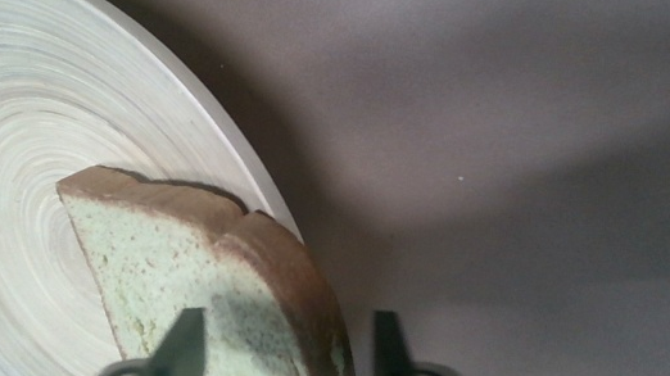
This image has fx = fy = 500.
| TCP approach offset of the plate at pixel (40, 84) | 7 centimeters |
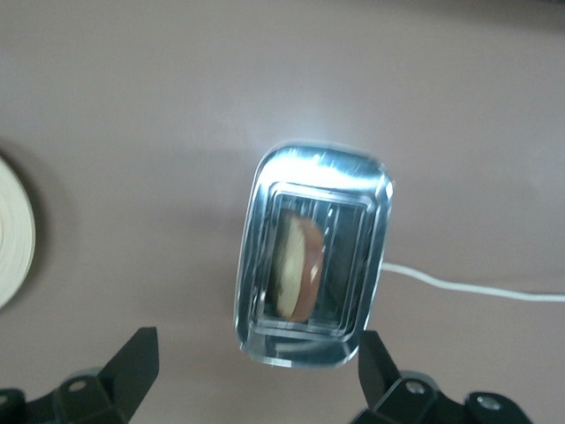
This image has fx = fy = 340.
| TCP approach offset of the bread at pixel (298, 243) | 18 centimeters |
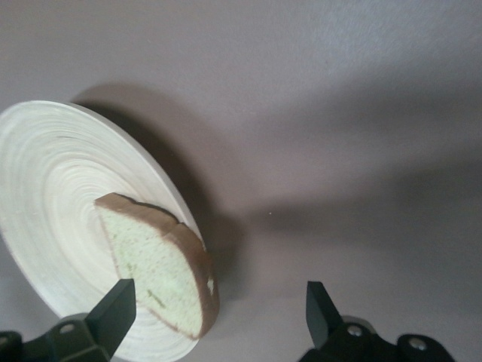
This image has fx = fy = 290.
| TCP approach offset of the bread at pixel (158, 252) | 8 centimeters |
